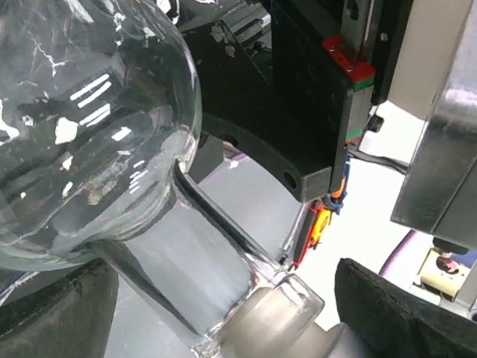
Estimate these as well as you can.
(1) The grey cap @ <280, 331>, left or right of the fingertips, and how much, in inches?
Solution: 0.6 inches to the right
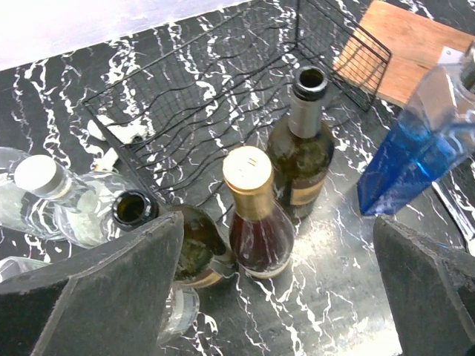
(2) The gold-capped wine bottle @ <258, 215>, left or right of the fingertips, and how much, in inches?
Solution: 0.5 inches to the left
